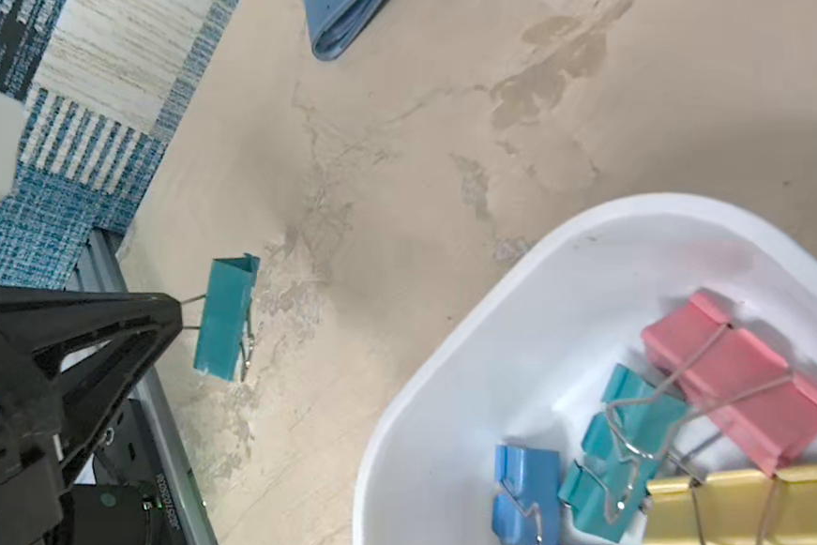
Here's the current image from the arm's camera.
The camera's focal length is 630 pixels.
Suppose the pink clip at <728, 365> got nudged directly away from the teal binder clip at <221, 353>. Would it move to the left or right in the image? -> right
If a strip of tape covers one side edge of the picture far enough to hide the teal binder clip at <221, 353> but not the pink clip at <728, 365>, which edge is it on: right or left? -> left
